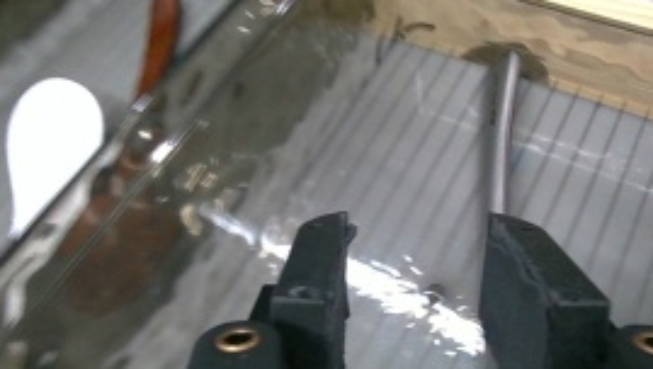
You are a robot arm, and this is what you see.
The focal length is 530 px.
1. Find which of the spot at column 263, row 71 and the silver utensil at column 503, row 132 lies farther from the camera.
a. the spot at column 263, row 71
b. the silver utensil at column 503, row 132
b
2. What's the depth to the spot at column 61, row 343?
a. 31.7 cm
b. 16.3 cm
b
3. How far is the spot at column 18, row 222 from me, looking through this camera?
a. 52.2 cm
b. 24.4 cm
b
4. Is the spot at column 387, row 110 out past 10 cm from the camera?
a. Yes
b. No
a
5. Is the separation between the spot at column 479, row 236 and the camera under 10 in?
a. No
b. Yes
b
